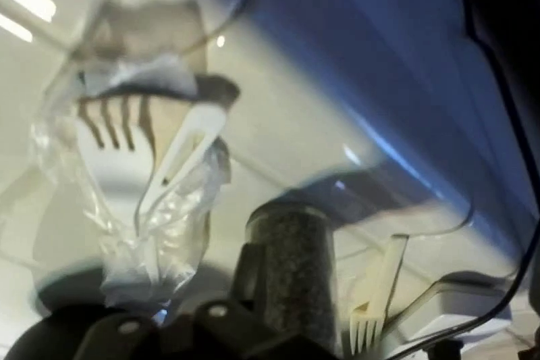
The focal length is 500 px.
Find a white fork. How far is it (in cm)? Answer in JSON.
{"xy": [119, 173], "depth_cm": 18.7}
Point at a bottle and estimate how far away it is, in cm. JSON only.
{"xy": [302, 263], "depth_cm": 20.8}
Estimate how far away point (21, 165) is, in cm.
19.1
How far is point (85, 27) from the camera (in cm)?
14.0
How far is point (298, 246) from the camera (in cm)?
21.3
